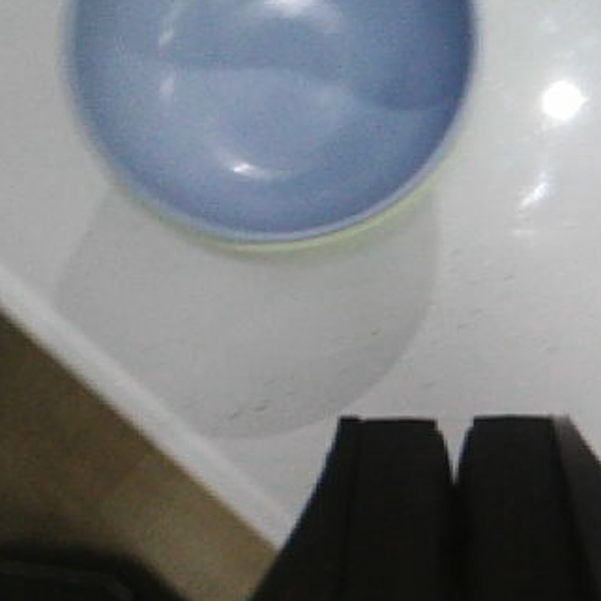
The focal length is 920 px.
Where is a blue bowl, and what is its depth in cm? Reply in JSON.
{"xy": [270, 45], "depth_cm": 36.2}
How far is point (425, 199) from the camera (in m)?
0.364
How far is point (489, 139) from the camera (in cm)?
37.6
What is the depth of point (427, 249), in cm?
35.6
